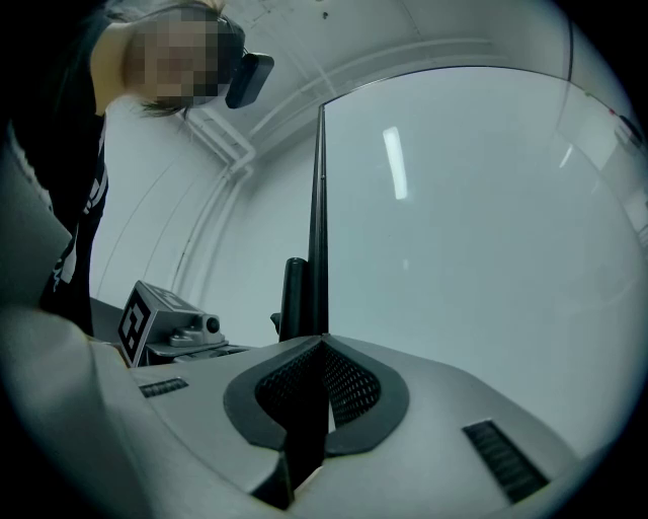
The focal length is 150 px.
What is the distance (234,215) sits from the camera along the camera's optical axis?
141.5 centimetres

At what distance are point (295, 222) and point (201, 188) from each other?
1.030 m

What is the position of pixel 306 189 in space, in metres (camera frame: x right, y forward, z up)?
(-0.145, 1.138, 0.539)

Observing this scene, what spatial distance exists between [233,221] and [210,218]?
244mm

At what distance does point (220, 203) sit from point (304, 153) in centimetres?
101.9

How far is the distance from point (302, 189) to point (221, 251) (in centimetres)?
90.0

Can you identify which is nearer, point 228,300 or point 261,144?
point 228,300

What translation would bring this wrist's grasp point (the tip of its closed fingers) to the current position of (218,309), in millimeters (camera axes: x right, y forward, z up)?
(-869, 967, -376)

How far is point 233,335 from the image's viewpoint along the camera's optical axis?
2.976 feet

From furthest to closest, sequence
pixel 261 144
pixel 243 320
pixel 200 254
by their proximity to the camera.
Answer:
1. pixel 261 144
2. pixel 200 254
3. pixel 243 320

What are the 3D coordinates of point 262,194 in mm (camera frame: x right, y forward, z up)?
(-676, 1530, 691)

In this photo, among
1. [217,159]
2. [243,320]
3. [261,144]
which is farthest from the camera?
[261,144]

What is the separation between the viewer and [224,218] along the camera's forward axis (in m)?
1.265

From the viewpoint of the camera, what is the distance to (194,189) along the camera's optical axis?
106.6 cm

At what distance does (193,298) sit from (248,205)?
113.6cm

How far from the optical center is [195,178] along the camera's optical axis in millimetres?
1078

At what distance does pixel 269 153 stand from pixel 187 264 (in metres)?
1.776

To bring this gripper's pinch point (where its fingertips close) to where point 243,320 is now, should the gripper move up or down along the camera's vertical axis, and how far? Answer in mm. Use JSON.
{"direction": "down", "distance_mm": 371}

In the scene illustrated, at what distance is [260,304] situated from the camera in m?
0.888

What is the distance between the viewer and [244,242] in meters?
1.292

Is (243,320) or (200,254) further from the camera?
(200,254)

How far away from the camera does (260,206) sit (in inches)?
55.94

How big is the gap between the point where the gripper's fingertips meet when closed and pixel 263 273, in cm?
96.9

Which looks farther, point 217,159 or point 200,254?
point 217,159

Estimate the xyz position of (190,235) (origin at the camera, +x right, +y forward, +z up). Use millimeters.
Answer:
(-1073, 989, 175)

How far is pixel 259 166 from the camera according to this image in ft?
6.083
